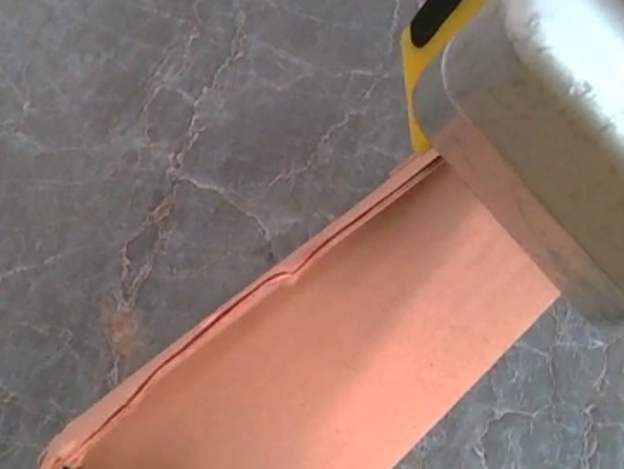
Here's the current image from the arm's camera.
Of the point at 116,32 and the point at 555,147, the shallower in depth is the point at 555,147.
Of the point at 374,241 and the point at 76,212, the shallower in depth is the point at 374,241.
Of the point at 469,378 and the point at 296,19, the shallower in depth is the point at 469,378.
